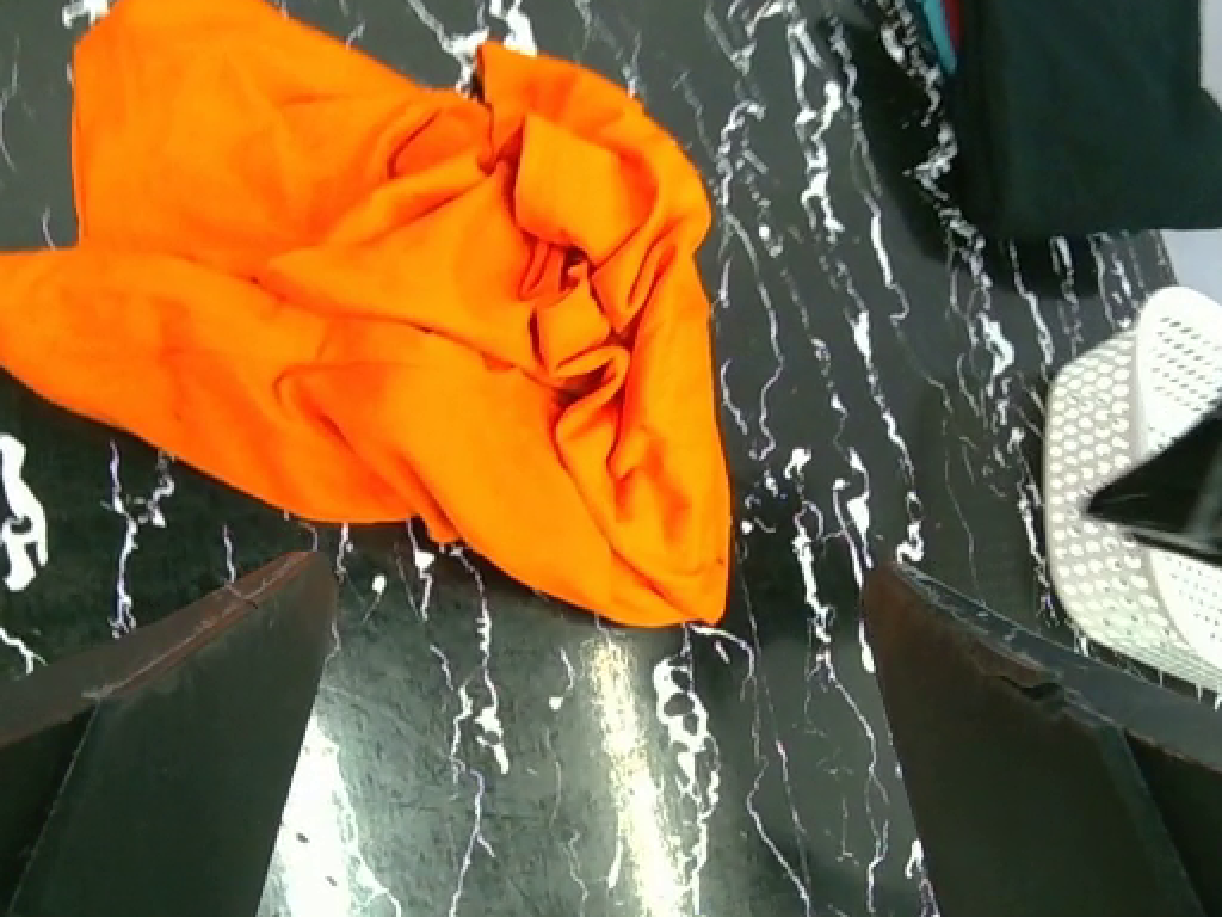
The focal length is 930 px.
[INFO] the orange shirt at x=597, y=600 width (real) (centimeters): 27.1
